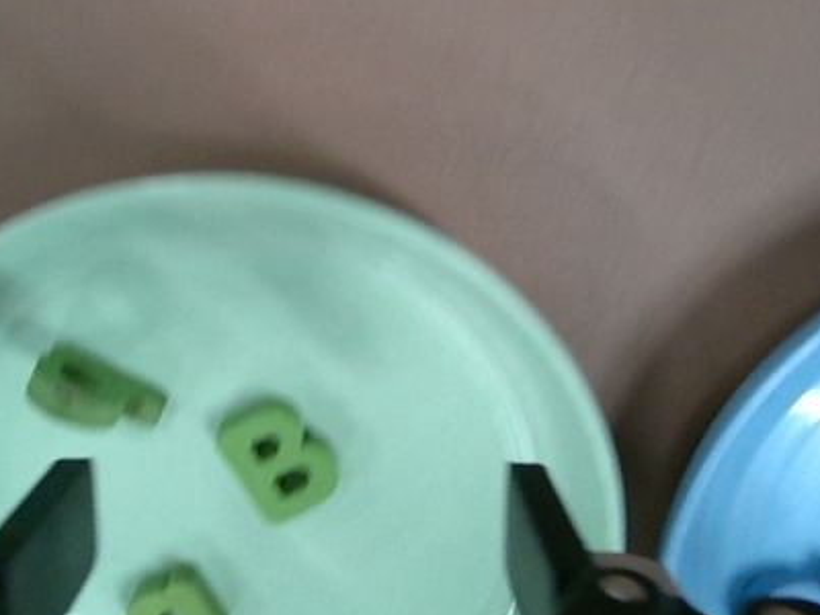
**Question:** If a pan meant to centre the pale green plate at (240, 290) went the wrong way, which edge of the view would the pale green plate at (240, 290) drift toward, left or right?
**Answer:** left

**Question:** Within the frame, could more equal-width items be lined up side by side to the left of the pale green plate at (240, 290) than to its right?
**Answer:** no

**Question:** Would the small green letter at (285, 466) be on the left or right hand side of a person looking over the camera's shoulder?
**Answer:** left

